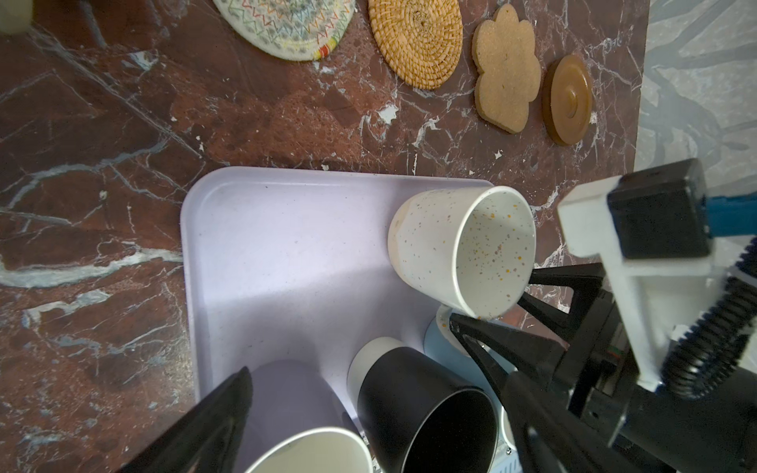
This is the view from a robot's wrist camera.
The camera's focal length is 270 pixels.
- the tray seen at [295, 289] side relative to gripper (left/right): Left
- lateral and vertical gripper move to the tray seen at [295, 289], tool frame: 6.4 centimetres left, 4.6 centimetres down
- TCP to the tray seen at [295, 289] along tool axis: 11.4 centimetres
